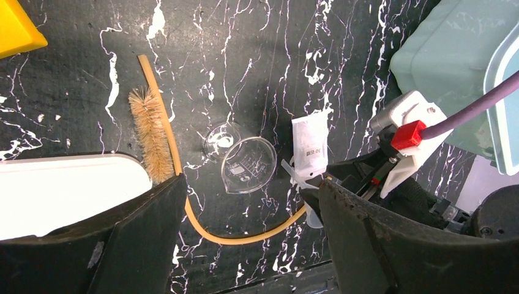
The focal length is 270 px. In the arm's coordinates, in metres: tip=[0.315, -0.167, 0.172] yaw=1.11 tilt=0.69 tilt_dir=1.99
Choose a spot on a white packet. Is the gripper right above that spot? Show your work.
White packet: pixel (308, 125)
Where the gripper would land: (183, 119)
Gap right in the image ≈ 0.163 m
Gap up in the image ≈ -0.027 m
Image right, in the arm's axes = (cos(yaw), sin(yaw)) = (cos(1.11), sin(1.11)) = (0.445, 0.896)
Image up, in the arm's axes = (-sin(yaw), cos(yaw)) = (-0.896, 0.445)
Move = gap right · image right + gap up · image up = 0.163 · (0.445, 0.896) + (-0.027) · (-0.896, 0.445) = (0.097, 0.134) m
New position = tip + move = (0.315, -0.167) + (0.097, 0.134) = (0.412, -0.033) m
Distance to move = √(0.097² + 0.134²) = 0.165 m
Lined up (within 0.02 m)? 0.165 ≥ 0.02, so no
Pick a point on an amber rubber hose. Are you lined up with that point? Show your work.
Amber rubber hose: pixel (226, 241)
Where the gripper would land: (183, 119)
Gap right in the image ≈ 0.039 m
Gap up in the image ≈ -0.171 m
Image right, in the arm's axes = (cos(yaw), sin(yaw)) = (cos(1.11), sin(1.11)) = (0.445, 0.896)
Image up, in the arm's axes = (-sin(yaw), cos(yaw)) = (-0.896, 0.445)
Move = gap right · image right + gap up · image up = 0.039 · (0.445, 0.896) + (-0.171) · (-0.896, 0.445) = (0.171, -0.041) m
New position = tip + move = (0.315, -0.167) + (0.171, -0.041) = (0.486, -0.208) m
Distance to move = √(0.171² + (-0.041)²) = 0.176 m
Lined up (within 0.02 m)? 0.176 ≥ 0.02, so no
